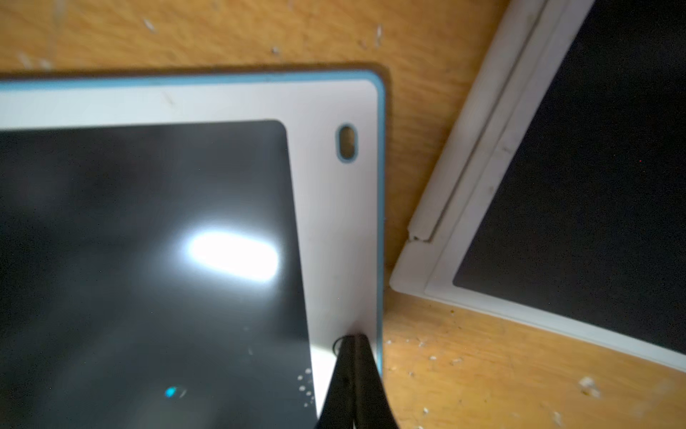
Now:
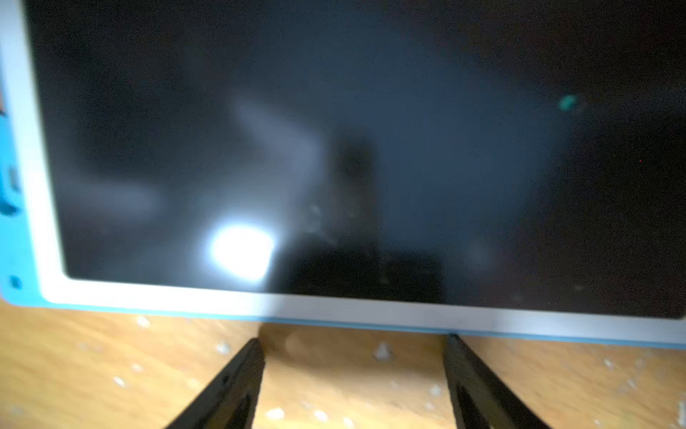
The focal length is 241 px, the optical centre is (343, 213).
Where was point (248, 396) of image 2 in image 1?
on the gripper
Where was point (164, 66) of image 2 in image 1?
out of view
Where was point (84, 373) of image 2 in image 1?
out of view
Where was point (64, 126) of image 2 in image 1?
out of view
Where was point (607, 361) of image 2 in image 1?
out of view
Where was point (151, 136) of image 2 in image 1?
out of view
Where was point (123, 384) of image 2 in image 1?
out of view
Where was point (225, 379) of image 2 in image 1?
on the gripper
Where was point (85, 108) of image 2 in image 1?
out of view
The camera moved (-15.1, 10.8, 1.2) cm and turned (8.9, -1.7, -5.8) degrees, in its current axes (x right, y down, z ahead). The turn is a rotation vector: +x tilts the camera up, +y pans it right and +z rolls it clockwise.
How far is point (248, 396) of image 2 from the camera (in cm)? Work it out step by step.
Same point in image 1: it moves with the camera, so can't triangulate
Depth ≈ 8.4 cm
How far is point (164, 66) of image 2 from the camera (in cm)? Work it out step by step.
Same point in image 1: out of view, so can't triangulate
Depth ≈ 7.5 cm
